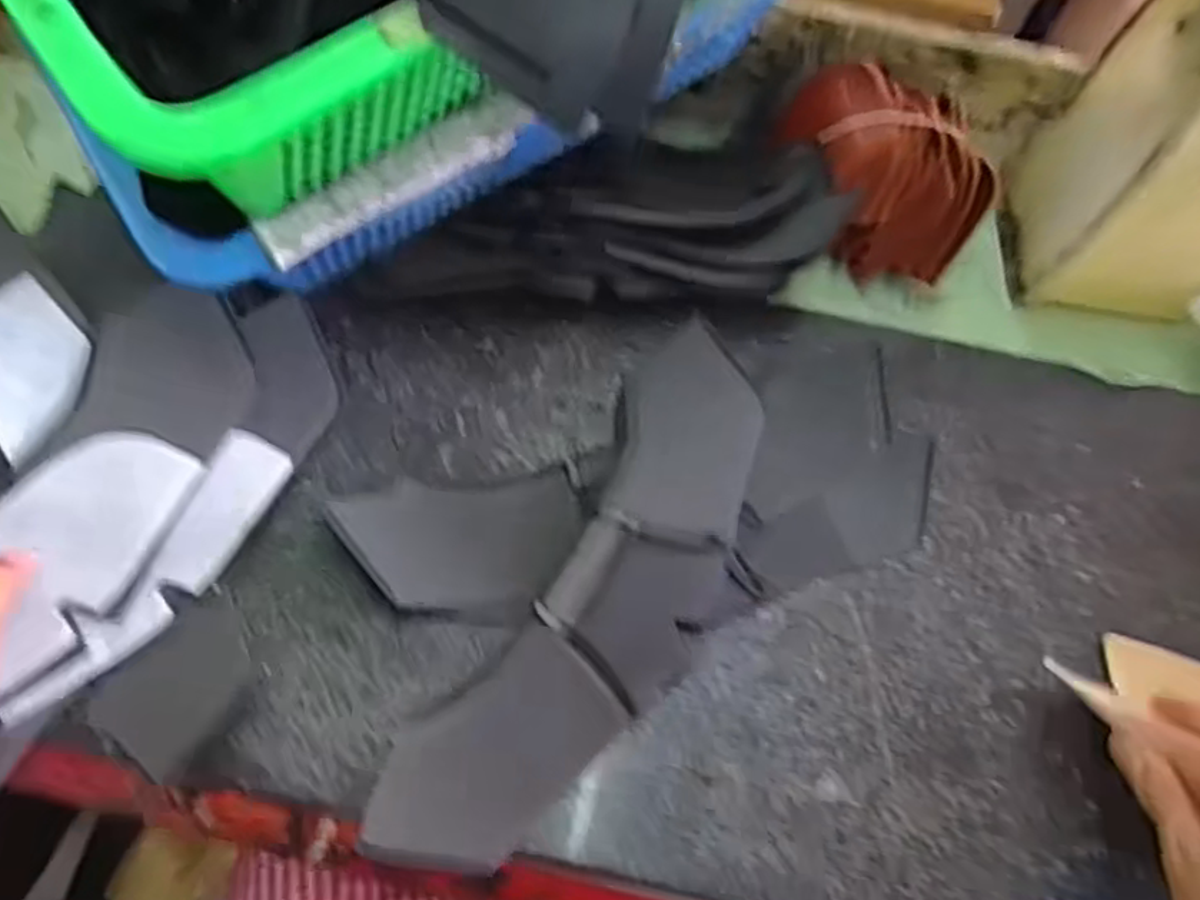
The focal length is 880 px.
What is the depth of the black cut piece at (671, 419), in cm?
45.9
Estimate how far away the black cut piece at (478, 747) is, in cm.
39.1
